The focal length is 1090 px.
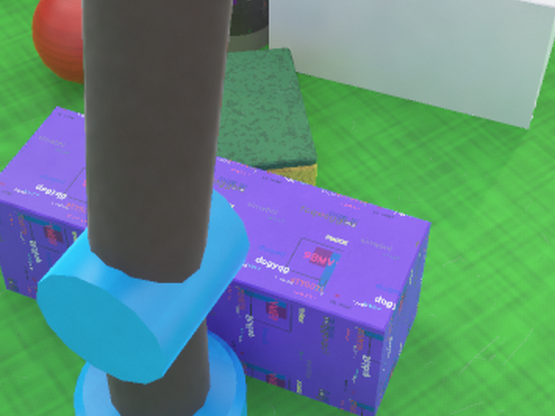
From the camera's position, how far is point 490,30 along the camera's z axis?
0.587 metres

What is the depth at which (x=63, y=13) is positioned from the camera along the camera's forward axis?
2.002 feet

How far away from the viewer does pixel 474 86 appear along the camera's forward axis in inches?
24.39

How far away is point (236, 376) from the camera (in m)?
0.475

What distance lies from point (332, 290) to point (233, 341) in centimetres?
6.3

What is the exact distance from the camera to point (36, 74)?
0.658 meters

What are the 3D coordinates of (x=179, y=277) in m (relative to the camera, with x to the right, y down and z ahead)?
(-0.035, 0.024, 0.388)

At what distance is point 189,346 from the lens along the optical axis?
427mm

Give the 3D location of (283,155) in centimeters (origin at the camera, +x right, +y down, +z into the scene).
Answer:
(0.3, -2.8, 57.2)

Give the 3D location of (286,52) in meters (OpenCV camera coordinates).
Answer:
(0.005, -0.090, 0.628)

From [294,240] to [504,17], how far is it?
7.49 inches

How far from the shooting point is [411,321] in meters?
0.530

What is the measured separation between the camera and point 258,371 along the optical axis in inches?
20.04

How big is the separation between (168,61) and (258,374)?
0.241m

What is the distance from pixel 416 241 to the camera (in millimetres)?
480
